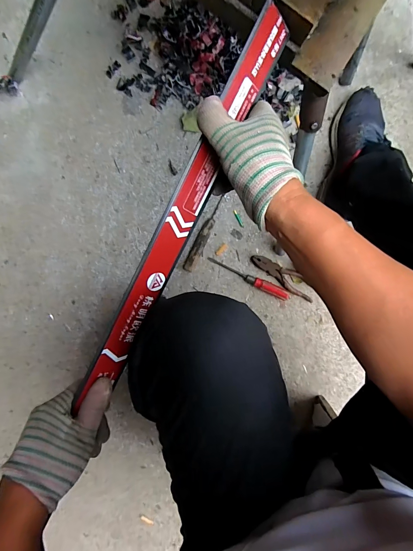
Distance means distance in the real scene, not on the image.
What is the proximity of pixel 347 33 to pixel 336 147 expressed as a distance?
33.5 centimetres

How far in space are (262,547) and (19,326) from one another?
660 millimetres

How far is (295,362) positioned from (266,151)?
0.591 m

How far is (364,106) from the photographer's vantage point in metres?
0.624

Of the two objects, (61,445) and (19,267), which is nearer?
(61,445)

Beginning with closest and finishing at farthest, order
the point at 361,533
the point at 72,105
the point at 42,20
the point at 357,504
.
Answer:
1. the point at 361,533
2. the point at 357,504
3. the point at 42,20
4. the point at 72,105

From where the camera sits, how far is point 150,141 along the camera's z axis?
66.0 centimetres

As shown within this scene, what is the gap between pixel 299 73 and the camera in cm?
35.1

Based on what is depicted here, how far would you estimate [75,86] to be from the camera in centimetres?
63.3

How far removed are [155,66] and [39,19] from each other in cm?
23.3

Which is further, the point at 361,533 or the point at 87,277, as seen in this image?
the point at 87,277

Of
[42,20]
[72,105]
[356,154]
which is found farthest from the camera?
[72,105]

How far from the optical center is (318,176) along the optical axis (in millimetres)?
687

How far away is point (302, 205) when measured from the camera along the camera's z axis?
0.271 metres

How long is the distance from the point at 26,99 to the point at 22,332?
49.9 centimetres

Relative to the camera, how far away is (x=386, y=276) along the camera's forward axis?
250 millimetres

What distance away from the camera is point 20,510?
10.95 inches

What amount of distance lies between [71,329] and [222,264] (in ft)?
1.251

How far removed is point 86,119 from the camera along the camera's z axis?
0.641m

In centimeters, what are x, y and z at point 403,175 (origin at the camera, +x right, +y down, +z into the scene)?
(28.7, -14.5, 43.7)

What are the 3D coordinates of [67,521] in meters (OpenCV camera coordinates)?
(-0.347, 0.614, 0.750)

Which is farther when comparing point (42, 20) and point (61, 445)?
point (42, 20)

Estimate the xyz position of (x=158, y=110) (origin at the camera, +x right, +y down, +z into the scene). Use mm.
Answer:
(-103, -357, 649)
